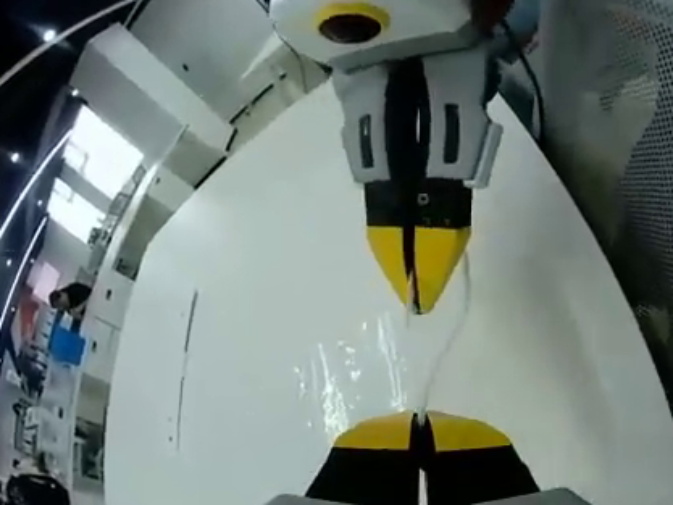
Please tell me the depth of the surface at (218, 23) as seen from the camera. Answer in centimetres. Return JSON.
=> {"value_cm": 376.1}
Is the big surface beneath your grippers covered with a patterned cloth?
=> No, it is a bare, shiny white surface.
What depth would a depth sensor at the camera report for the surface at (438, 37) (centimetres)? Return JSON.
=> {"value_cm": 11.4}
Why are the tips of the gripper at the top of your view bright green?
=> They aren't green; the tips of that gripper are yellow.
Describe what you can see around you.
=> Two grippers with yellow and black tips face each other over a glossy white surface, with a thin pale strand between them. On the left is a room with white cabinets, bright windows and a person in the background. A perforated mesh surface runs along the right side.
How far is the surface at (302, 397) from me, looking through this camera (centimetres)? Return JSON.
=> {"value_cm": 31.1}
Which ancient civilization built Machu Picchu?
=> The Inca
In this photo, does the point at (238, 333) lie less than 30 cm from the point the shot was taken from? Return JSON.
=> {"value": false}
